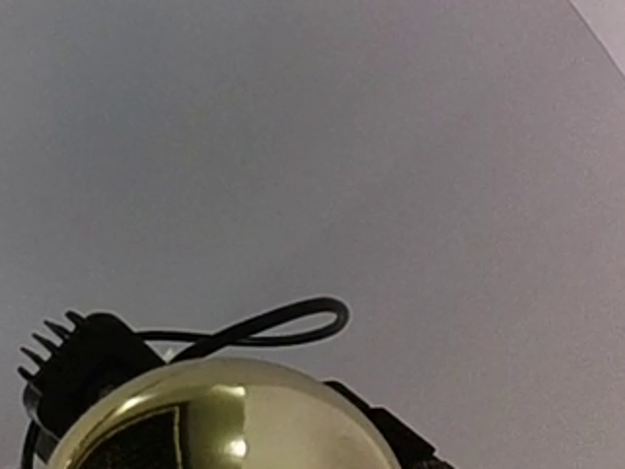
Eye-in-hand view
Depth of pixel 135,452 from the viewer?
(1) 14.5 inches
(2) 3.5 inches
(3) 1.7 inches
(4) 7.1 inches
(2) 3.5 inches
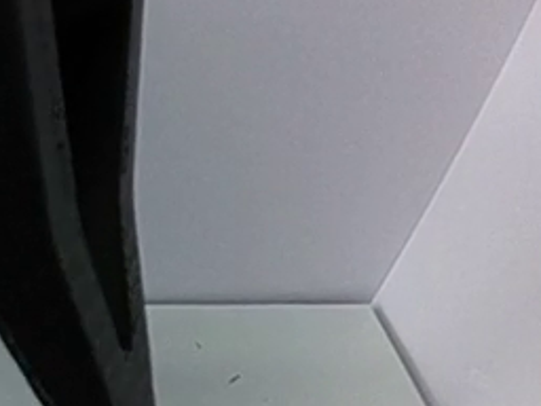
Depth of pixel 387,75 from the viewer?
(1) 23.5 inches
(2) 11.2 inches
(1) 23.5 inches
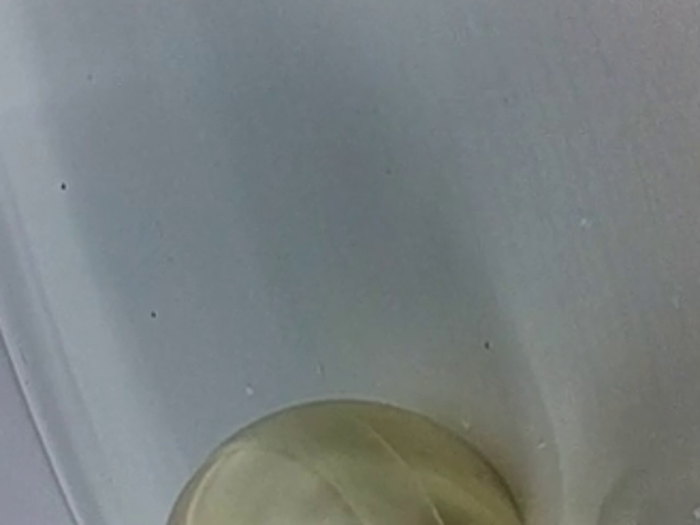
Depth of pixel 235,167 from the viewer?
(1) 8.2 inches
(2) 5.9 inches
(2) 5.9 inches
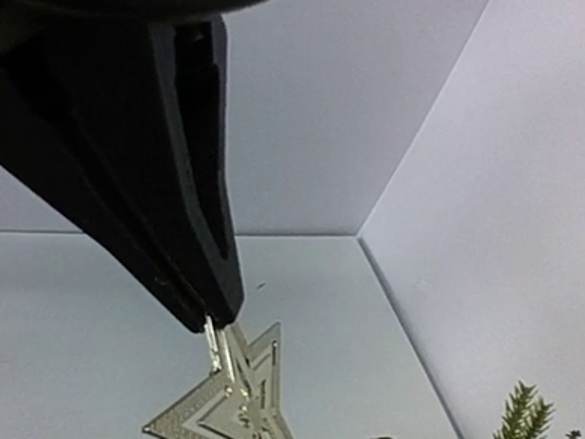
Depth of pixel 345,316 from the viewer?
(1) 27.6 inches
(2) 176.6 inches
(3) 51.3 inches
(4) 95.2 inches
(1) 27.6 inches
